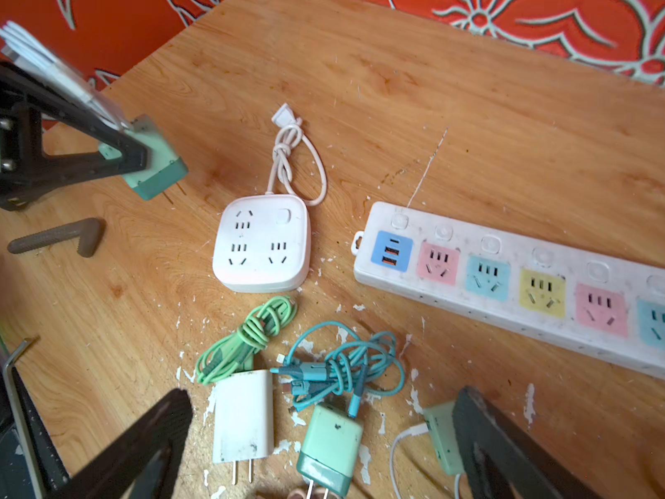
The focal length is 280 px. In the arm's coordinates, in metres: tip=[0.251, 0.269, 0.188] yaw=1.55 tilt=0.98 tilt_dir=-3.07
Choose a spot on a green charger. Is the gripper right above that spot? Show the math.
Green charger: pixel (331, 441)
Where the gripper would land: (347, 404)
Gap right in the picture ≈ -0.012 m
Gap up in the picture ≈ -0.022 m
Picture right, in the arm's axes = (cos(yaw), sin(yaw)) = (cos(1.55), sin(1.55)) = (0.021, 1.000)
Picture up, in the arm's axes = (-sin(yaw), cos(yaw)) = (-1.000, 0.021)
Move = gap right × picture right + gap up × picture up = -0.012 × (0.021, 1.000) + (-0.022) × (-1.000, 0.021) = (0.022, -0.012) m
Target = tip + move = (0.251, 0.269) + (0.022, -0.012) = (0.273, 0.257) m
Length of the move = √(0.022² + (-0.012)²) = 0.025 m
Lined up (within 0.02 m)? 0.025 ≥ 0.02, so no
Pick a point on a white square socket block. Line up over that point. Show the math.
White square socket block: pixel (262, 242)
Where the gripper would land: (347, 404)
Gap right in the picture ≈ -0.079 m
Gap up in the picture ≈ 0.138 m
Picture right, in the arm's axes = (cos(yaw), sin(yaw)) = (cos(1.55), sin(1.55)) = (0.021, 1.000)
Picture up, in the arm's axes = (-sin(yaw), cos(yaw)) = (-1.000, 0.021)
Move = gap right × picture right + gap up × picture up = -0.079 × (0.021, 1.000) + 0.138 × (-1.000, 0.021) = (-0.140, -0.076) m
Target = tip + move = (0.251, 0.269) + (-0.140, -0.076) = (0.111, 0.193) m
Length of the move = √((-0.140)² + (-0.076)²) = 0.159 m
Lined up to begin with (within 0.02 m)? 0.159 ≥ 0.02, so no
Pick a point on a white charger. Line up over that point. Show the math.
White charger: pixel (242, 414)
Where the gripper would land: (347, 404)
Gap right in the picture ≈ -0.084 m
Gap up in the picture ≈ -0.006 m
Picture right, in the arm's axes = (cos(yaw), sin(yaw)) = (cos(1.55), sin(1.55)) = (0.021, 1.000)
Picture up, in the arm's axes = (-sin(yaw), cos(yaw)) = (-1.000, 0.021)
Move = gap right × picture right + gap up × picture up = -0.084 × (0.021, 1.000) + (-0.006) × (-1.000, 0.021) = (0.004, -0.084) m
Target = tip + move = (0.251, 0.269) + (0.004, -0.084) = (0.255, 0.185) m
Length of the move = √(0.004² + (-0.084)²) = 0.084 m
Lined up to begin with (within 0.02 m)? 0.084 ≥ 0.02, so no
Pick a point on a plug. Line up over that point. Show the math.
Plug: pixel (155, 171)
Where the gripper would land: (347, 404)
Gap right in the picture ≈ -0.129 m
Gap up in the picture ≈ 0.145 m
Picture right, in the arm's axes = (cos(yaw), sin(yaw)) = (cos(1.55), sin(1.55)) = (0.021, 1.000)
Picture up, in the arm's axes = (-sin(yaw), cos(yaw)) = (-1.000, 0.021)
Move = gap right × picture right + gap up × picture up = -0.129 × (0.021, 1.000) + 0.145 × (-1.000, 0.021) = (-0.148, -0.126) m
Target = tip + move = (0.251, 0.269) + (-0.148, -0.126) = (0.103, 0.143) m
Length of the move = √((-0.148)² + (-0.126)²) = 0.194 m
Lined up to begin with (within 0.02 m)? 0.194 ≥ 0.02, so no
